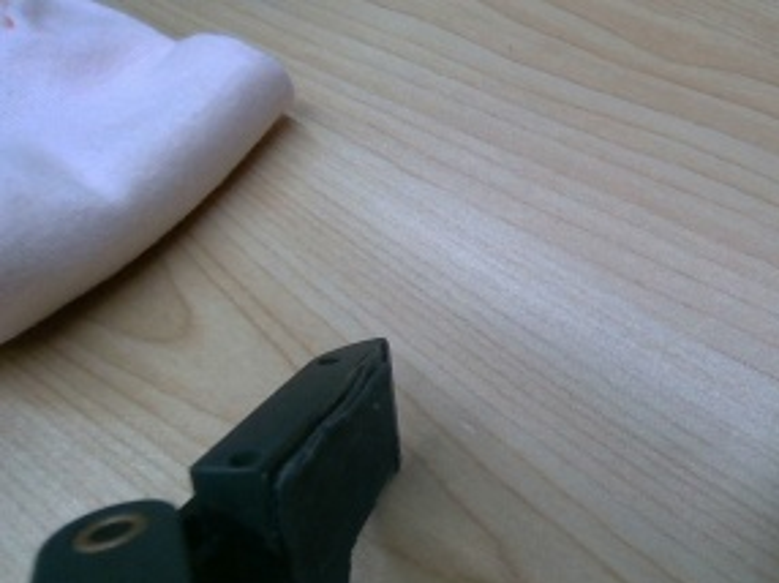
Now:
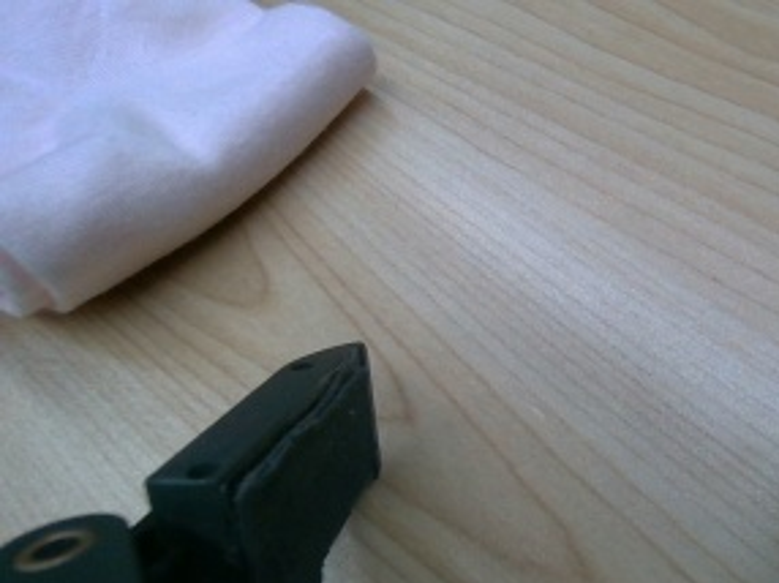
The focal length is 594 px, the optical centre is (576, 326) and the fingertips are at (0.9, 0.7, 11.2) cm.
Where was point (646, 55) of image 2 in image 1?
[565, 67]
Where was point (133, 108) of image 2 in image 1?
[34, 148]
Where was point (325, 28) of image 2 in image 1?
[237, 57]
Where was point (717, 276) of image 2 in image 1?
[640, 279]
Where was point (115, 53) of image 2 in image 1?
[17, 92]
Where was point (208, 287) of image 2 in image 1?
[127, 325]
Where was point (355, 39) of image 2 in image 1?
[269, 66]
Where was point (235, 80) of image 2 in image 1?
[144, 114]
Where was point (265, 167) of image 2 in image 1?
[181, 200]
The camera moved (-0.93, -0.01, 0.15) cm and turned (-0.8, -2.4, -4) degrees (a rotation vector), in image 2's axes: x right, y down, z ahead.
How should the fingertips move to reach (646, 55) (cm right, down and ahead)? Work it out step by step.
Match in image 1: (565, 67)
Lens distortion: small
Corrected for the turn = (565, 67) rotated by (0.8, 2.4, 4) degrees = (608, 58)
Disparity in x = 608 - 646 = -38 px
Pixels from centre = 608 - 576 = 32 px
Depth = (focal length * move right - pixels from centre * move ahead) / disparity = (594 * (-0.93) - 32 * 0.15) / (-38) = (-552.42 - 4.8) / (-38) = -557.22 / (-38) = 14.7 cm
Right of the camera = (x - centre x) * depth / focal length = (646 - 576) * 14.7 / 594 = 1.7 cm
Down from the camera = (y - centre y) * depth / focal length = (55 - 326) * 14.7 / 594 = -6.7 cm
From the fingertips = (right, down, depth) - fingertips = (1.7, -6.7, 14.7) - (0.9, 0.7, 11.2) = (0.8, -7.4, 3.5) cm
Would the fingertips close on that exact spot? no
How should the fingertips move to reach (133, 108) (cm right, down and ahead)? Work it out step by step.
Match in image 1: (34, 148)
Lens distortion: small
Corrected for the turn = (34, 148) rotated by (0.8, 2.4, 4) degrees = (89, 110)
Disparity in x = 89 - 133 = -44 px
Pixels from centre = 89 - 576 = -487 px
Depth = (focal length * move right - pixels from centre * move ahead) / disparity = (594 * (-0.93) - (-487) * 0.15) / (-44) = (-552.42 - (-73.05)) / (-44) = -479.37 / (-44) = 10.9 cm
Right of the camera = (x - centre x) * depth / focal length = (133 - 576) * 10.9 / 594 = -8.1 cm
Down from the camera = (y - centre y) * depth / focal length = (108 - 326) * 10.9 / 594 = -4.0 cm
From the fingertips = (right, down, depth) - fingertips = (-8.1, -4.0, 10.9) - (0.9, 0.7, 11.2) = (-9.0, -4.7, -0.3) cm
Would the fingertips close on that exact spot? no
